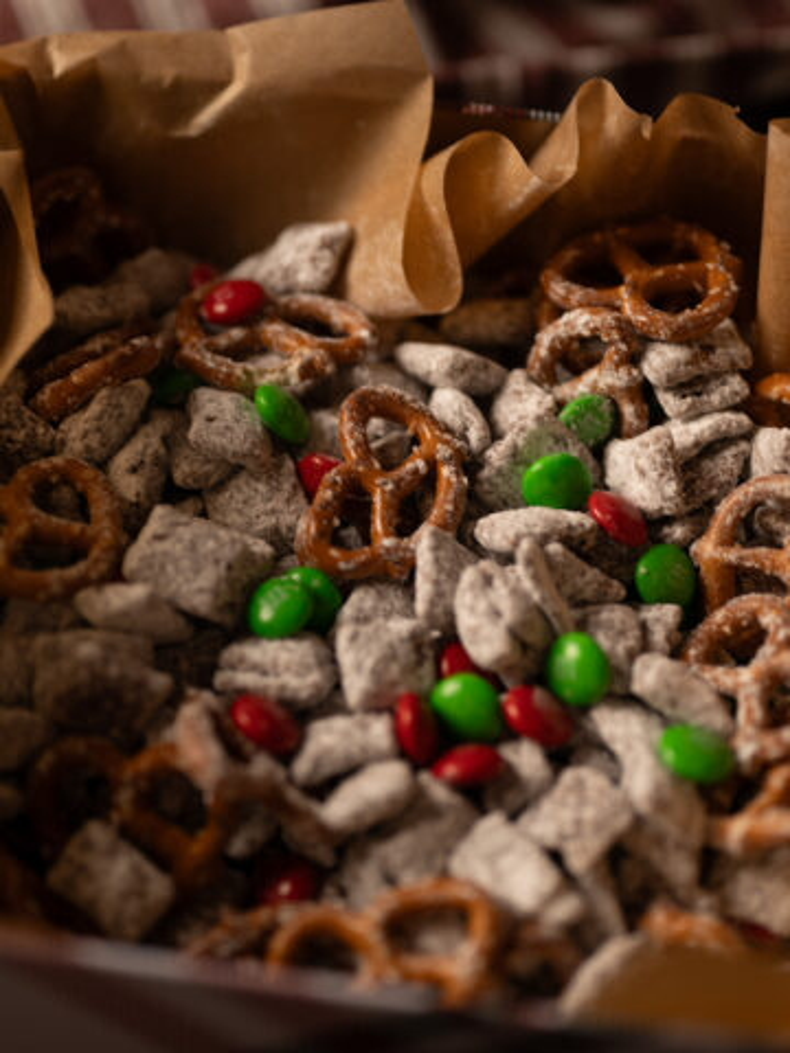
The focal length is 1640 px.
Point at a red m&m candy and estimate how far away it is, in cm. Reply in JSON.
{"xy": [233, 301], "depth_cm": 34.8}
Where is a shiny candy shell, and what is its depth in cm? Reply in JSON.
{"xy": [578, 670], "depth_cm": 29.2}
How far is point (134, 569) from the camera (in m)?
0.30
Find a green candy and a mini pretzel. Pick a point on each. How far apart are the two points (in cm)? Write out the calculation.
Green candy: pixel (696, 753), depth ≈ 28.2 cm
Mini pretzel: pixel (275, 338), depth ≈ 34.6 cm
Offset in the image plane ≈ 11.0 cm
Depth offset = 34.6 - 28.2 = 6.4 cm
Straight-line distance = sqrt(offset in the image plane^2 + depth offset^2) = sqrt(11.0^2 + 6.4^2) = 12.7 cm
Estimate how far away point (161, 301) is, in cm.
36.7
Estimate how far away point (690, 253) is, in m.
0.36
